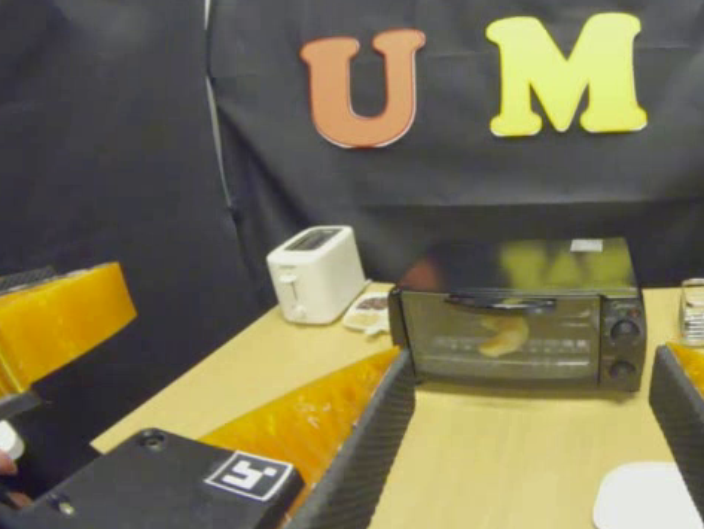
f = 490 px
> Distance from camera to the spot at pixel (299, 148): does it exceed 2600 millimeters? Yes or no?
no
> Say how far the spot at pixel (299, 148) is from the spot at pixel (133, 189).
The vector from the spot at pixel (299, 148) to the spot at pixel (133, 189) has a length of 454 millimeters.
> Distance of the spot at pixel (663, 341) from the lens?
The camera is separated from the spot at pixel (663, 341) by 670 millimeters.
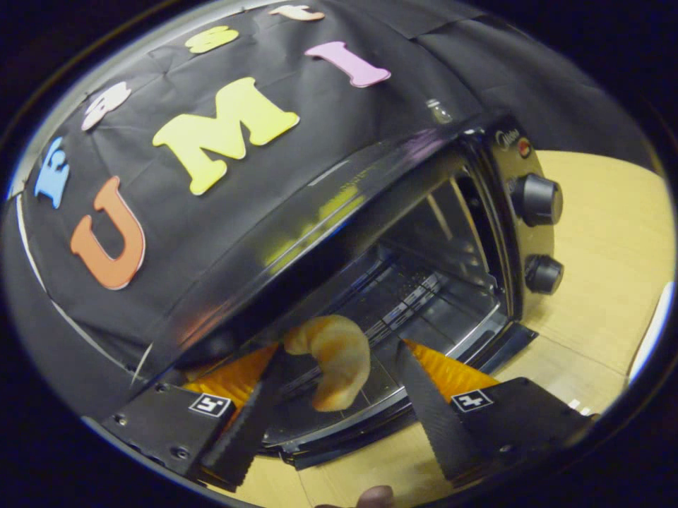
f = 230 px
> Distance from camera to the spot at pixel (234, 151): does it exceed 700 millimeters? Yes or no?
no
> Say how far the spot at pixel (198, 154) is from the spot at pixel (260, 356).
The vector from the spot at pixel (198, 154) to the spot at pixel (260, 356) has a length of 582 millimeters.
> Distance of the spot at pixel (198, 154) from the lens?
The camera is separated from the spot at pixel (198, 154) by 449 millimeters.
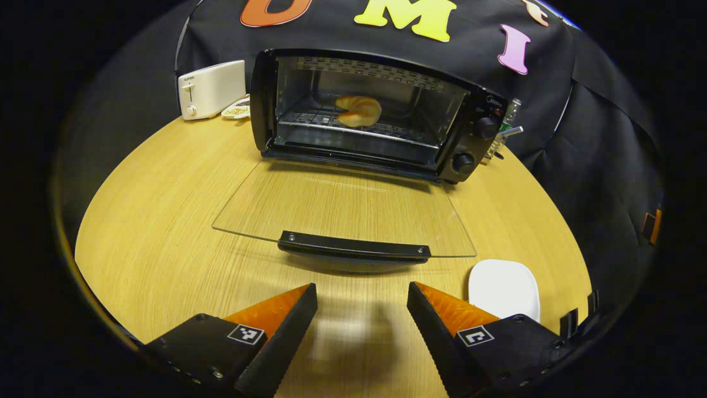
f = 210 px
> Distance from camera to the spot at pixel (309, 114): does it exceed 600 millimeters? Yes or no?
no
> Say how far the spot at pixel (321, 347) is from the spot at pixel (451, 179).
The vector from the spot at pixel (321, 347) to the spot at pixel (451, 179) has a length of 299 millimeters.
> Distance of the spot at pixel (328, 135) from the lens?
The camera is separated from the spot at pixel (328, 135) by 271 millimeters.
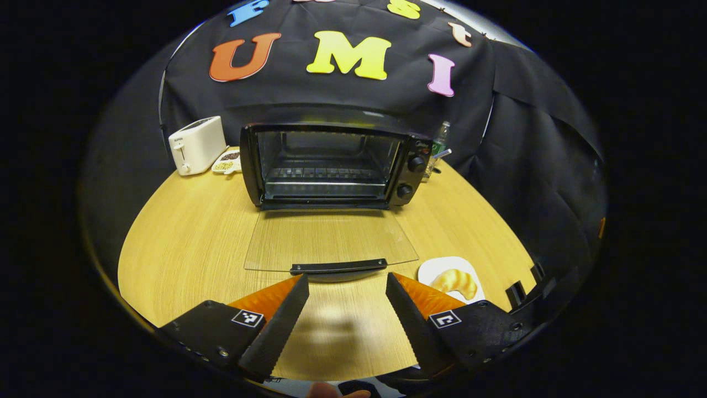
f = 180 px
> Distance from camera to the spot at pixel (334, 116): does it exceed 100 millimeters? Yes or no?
yes
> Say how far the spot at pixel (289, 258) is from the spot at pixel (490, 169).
The vector from the spot at pixel (289, 258) to the spot at pixel (490, 169) has a length of 1091 millimeters.
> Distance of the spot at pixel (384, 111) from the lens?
The camera is separated from the spot at pixel (384, 111) by 671 millimeters.
